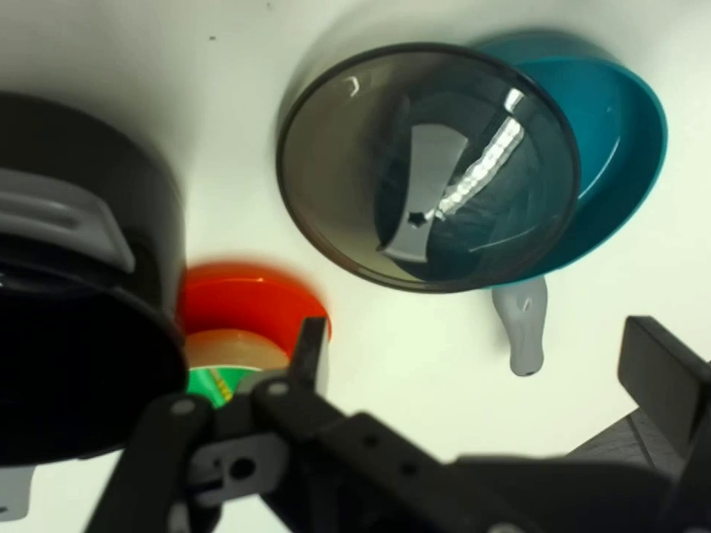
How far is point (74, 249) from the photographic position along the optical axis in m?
0.137

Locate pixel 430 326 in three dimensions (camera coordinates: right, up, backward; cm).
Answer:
(4.3, -3.4, -30.9)

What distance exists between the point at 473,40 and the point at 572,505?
0.159 m

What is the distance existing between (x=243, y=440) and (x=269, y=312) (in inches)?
6.05

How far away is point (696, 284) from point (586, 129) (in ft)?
0.537

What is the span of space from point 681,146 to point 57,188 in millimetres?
246

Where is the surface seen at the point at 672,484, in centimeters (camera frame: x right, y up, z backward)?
(4.7, -3.3, -8.0)

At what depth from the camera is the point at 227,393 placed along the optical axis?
0.254m

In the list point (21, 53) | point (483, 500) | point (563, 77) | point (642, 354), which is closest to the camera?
point (483, 500)

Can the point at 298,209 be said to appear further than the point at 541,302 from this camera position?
No

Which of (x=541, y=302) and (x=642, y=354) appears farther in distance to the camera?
(x=541, y=302)

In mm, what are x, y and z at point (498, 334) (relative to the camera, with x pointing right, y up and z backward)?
(86, -41, -326)

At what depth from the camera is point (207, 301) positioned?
254 mm

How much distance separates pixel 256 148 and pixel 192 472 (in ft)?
0.465

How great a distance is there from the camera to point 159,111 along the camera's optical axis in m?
0.194

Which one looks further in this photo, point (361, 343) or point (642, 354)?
point (361, 343)

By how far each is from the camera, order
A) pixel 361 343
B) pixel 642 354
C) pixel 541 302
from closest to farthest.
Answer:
pixel 642 354 → pixel 541 302 → pixel 361 343

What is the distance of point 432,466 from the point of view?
0.282ft

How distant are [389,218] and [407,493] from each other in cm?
13.8

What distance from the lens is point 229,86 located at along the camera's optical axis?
0.191 metres

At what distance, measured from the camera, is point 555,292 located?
306mm

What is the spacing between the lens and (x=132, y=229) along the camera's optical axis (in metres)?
0.160

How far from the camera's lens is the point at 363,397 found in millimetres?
351
